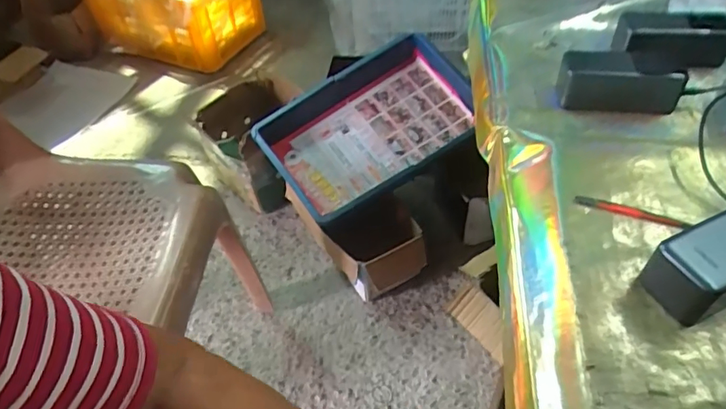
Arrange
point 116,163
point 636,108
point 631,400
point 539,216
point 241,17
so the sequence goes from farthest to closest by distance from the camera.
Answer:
1. point 241,17
2. point 116,163
3. point 636,108
4. point 539,216
5. point 631,400

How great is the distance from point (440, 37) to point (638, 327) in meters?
1.207

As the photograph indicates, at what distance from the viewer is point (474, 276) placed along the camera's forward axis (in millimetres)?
899

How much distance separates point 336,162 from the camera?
1.054 meters

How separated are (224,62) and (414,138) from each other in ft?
2.641

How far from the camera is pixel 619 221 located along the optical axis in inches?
18.44

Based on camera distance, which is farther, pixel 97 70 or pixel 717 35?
pixel 97 70

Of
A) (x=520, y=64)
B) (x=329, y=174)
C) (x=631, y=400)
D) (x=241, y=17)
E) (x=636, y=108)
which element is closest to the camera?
(x=631, y=400)

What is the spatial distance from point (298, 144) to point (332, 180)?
106mm

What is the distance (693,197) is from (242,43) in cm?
130.4

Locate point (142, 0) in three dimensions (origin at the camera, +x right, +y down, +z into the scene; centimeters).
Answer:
(-60.7, -56.0, 141.4)

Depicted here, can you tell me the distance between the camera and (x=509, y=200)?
53.1cm

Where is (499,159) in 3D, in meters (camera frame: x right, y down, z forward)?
(0.151, -0.049, 0.571)

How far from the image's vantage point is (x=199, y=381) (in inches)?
10.21

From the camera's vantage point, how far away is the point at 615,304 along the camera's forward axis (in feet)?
1.360

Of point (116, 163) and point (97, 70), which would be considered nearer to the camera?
point (116, 163)

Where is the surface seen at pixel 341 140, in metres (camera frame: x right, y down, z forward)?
(-0.044, -0.132, 1.071)

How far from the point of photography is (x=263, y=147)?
1.026 metres

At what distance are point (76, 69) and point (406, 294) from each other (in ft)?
3.905

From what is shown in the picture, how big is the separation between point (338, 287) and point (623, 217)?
67.5cm

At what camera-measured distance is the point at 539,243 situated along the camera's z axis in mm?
469

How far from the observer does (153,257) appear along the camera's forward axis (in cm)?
65.0

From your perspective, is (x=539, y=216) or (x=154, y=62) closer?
(x=539, y=216)
